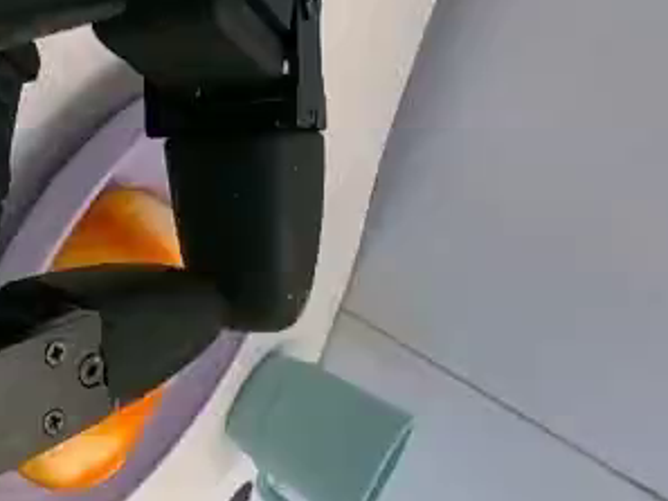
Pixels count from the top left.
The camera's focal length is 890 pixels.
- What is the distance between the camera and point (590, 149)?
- roughly 52.3 centimeters
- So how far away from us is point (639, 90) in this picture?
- roughly 50.0 centimeters
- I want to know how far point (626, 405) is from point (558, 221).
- roughly 11.7 centimeters
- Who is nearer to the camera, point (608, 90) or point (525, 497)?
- point (608, 90)
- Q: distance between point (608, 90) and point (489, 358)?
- roughly 18.8 centimeters
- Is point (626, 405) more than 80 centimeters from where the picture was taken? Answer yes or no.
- no
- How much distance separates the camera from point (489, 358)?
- roughly 59.7 centimeters
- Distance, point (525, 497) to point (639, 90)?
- roughly 27.5 centimeters
